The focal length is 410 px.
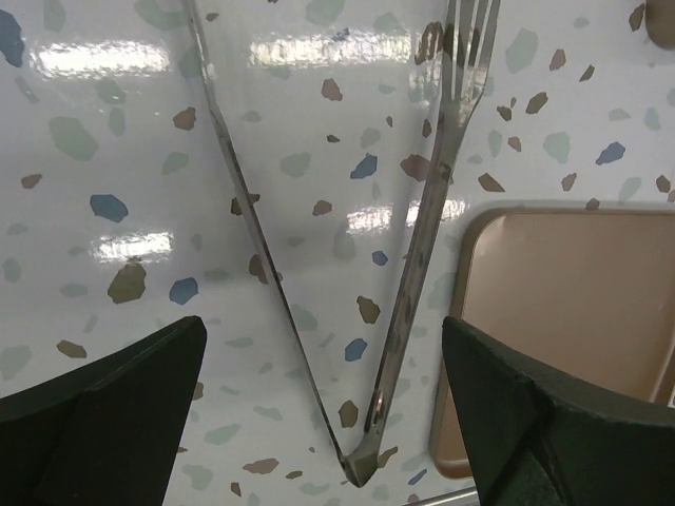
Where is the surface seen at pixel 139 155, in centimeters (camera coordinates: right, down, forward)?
(-9.0, -4.5, 18.1)

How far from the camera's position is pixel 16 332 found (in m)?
0.192

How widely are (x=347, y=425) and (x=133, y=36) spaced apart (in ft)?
0.761

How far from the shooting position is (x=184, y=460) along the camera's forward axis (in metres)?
0.236

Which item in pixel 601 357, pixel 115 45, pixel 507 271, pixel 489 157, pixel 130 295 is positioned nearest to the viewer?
pixel 115 45

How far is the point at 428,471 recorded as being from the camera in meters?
0.285

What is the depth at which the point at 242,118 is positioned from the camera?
0.608 ft

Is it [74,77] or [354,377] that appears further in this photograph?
[354,377]

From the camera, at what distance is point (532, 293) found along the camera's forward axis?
25.3cm

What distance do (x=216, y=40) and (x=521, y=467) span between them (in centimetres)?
18.6

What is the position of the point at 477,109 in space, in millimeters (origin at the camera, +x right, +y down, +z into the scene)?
(68, -75, 209)

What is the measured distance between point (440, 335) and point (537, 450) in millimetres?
173

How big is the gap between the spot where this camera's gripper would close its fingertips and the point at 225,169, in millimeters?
91

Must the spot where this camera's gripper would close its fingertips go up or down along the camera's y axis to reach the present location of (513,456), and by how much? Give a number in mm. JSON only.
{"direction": "down", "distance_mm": 19}

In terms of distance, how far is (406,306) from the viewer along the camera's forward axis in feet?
0.770

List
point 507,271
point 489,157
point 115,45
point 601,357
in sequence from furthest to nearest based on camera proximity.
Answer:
point 601,357 > point 507,271 > point 489,157 > point 115,45

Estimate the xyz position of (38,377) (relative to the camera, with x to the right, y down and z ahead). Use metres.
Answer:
(-0.152, 0.060, 0.201)

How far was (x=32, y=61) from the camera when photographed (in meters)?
0.161

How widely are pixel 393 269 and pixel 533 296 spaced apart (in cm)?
9.5

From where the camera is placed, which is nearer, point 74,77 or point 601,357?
point 74,77

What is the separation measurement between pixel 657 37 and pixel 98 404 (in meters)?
0.295

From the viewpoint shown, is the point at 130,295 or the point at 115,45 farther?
the point at 130,295

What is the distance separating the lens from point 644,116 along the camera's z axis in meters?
0.234

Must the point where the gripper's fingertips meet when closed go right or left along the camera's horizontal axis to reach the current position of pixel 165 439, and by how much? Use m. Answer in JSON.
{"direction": "left", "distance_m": 0.042}

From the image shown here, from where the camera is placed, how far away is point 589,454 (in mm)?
62

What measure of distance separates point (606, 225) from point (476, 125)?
111 mm

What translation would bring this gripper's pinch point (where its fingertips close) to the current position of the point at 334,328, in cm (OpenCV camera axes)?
(0.3, 1.6, 8.3)
